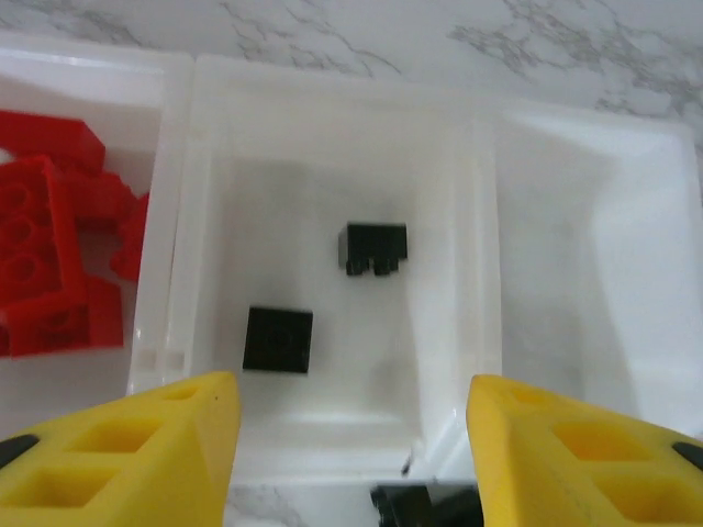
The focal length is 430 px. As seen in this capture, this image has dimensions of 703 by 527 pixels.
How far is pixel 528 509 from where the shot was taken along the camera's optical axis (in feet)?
0.212

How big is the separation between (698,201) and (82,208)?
29.7 cm

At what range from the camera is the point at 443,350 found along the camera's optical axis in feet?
0.597

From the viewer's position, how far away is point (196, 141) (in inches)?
6.71

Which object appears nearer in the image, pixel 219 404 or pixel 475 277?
pixel 219 404

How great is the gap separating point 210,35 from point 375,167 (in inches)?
5.22

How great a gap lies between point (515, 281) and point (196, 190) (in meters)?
0.196

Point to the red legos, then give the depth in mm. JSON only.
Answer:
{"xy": [45, 253], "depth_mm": 170}

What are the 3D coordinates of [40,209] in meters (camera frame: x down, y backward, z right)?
(-0.022, -0.175, -0.128)

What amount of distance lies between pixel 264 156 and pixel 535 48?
214mm

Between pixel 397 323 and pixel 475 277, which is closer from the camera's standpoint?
pixel 475 277

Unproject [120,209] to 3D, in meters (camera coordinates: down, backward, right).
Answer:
(-0.026, -0.208, -0.112)

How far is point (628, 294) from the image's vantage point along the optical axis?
0.775 feet

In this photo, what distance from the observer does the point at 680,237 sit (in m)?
0.210

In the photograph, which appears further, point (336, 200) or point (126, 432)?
point (336, 200)

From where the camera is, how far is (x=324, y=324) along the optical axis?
0.242m

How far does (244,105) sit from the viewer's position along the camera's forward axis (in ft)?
0.625

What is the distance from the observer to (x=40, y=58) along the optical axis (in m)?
0.168
